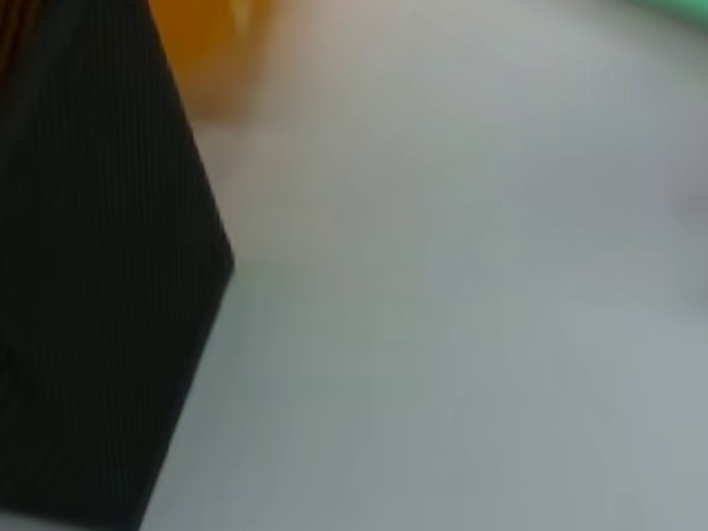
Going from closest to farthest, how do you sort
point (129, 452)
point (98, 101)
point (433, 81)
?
point (98, 101) → point (129, 452) → point (433, 81)

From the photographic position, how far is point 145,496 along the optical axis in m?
0.272

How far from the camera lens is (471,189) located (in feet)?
1.020

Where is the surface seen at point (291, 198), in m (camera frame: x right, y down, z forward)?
(-0.014, -0.016, 0.316)

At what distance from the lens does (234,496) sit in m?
0.273

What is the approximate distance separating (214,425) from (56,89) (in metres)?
0.100

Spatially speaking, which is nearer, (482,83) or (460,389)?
(460,389)

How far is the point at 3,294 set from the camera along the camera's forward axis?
19.9cm

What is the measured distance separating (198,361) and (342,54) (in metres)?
0.093

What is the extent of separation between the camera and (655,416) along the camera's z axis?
0.273 m

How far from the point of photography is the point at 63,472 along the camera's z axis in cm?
24.9

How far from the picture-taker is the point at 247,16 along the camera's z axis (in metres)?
0.309

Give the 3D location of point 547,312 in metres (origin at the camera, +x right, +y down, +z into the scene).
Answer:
(0.040, 0.010, 0.290)

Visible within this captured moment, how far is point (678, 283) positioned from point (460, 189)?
52 millimetres

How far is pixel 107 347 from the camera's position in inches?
9.59

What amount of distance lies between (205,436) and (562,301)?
81 mm

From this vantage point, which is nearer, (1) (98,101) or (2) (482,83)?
(1) (98,101)

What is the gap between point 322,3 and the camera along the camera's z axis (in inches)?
13.84

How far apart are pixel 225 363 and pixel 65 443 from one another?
0.060 meters

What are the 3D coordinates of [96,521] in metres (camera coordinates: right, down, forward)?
(-0.052, 0.052, 0.268)

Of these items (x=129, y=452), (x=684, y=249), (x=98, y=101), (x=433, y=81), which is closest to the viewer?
(x=98, y=101)

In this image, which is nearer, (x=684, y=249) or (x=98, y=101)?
(x=98, y=101)

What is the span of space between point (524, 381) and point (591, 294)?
0.082ft
